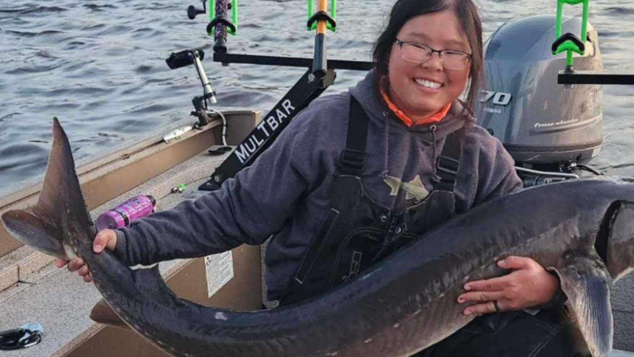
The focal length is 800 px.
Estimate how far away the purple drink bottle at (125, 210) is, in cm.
279.1
